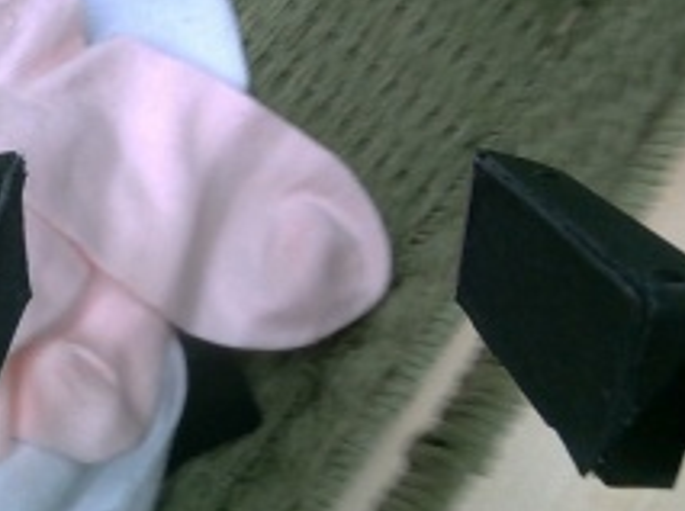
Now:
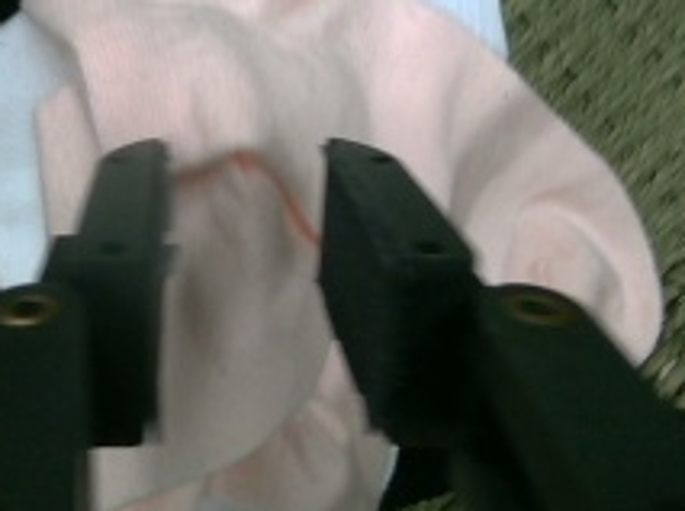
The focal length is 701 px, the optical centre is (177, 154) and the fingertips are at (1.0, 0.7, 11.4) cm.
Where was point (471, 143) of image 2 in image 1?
[217, 154]
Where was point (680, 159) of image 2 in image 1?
[405, 144]
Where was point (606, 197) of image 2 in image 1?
[339, 182]
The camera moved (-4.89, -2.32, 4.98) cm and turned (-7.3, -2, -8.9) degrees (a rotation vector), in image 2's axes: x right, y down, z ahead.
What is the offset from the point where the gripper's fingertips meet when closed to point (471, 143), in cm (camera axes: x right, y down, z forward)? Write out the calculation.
In image 1: (217, 154)
Lens distortion: small
Corrected for the turn = (217, 154) rotated by (7.3, 2, 8.9) degrees = (248, 73)
Parallax in x = 248 - 471 = -223 px
Pixels from centre = 248 - 177 = 71 px
Depth = (focal length * move right - pixels from centre * move ahead) / parallax = (701 * (-4.89) - 71 * 4.98) / (-223) = (-3427.89 - 353.58) / (-223) = -3781.47 / (-223) = 17.0 cm
Right of the camera = (x - centre x) * depth / focal length = (471 - 177) * 17.0 / 701 = 7.1 cm
Down from the camera = (y - centre y) * depth / focal length = (143 - 154) * 17.0 / 701 = -0.3 cm
Offset = (right, down, depth) - fingertips = (7.1, -0.3, 17.0) - (1.0, 0.7, 11.4) = (6.1, -1.0, 5.6) cm
Would the fingertips close on that exact spot? no
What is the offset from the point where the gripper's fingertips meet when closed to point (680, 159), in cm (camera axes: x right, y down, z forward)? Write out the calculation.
In image 1: (405, 144)
Lens distortion: small
Corrected for the turn = (405, 144) rotated by (7.3, 2, 8.9) degrees = (440, 92)
Parallax in x = 440 - 680 = -240 px
Pixels from centre = 440 - 177 = 263 px
Depth = (focal length * move right - pixels from centre * move ahead) / parallax = (701 * (-4.89) - 263 * 4.98) / (-240) = (-3427.89 - 1309.74) / (-240) = -4737.63 / (-240) = 19.7 cm
Right of the camera ~ 14.3 cm
Down from the camera ~ 0.1 cm
Offset = (right, down, depth) - fingertips = (14.3, 0.1, 19.7) - (1.0, 0.7, 11.4) = (13.3, -0.6, 8.3) cm
Would the fingertips close on that exact spot? no
